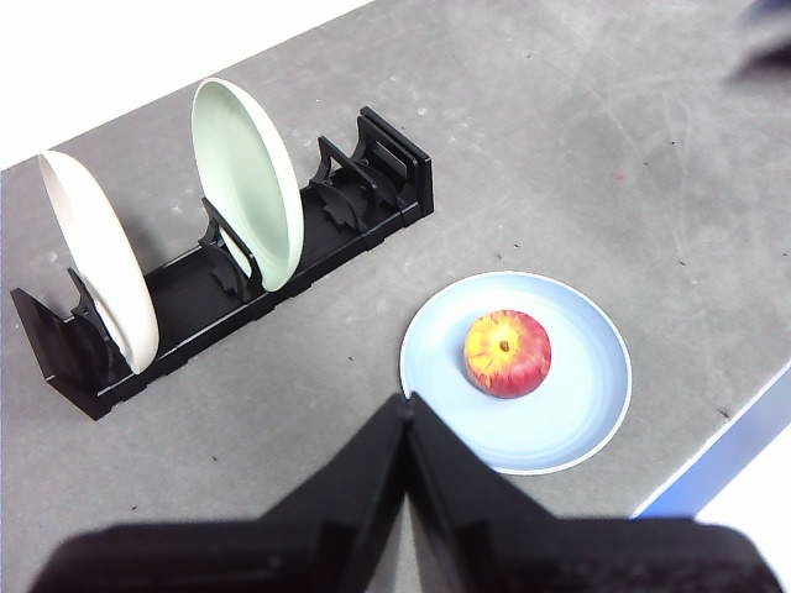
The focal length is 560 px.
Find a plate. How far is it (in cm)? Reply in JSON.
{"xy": [581, 409], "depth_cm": 48.1}
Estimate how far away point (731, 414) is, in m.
0.476
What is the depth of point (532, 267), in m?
0.579
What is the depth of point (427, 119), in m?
0.728
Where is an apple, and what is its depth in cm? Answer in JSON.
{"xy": [507, 353], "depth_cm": 45.7}
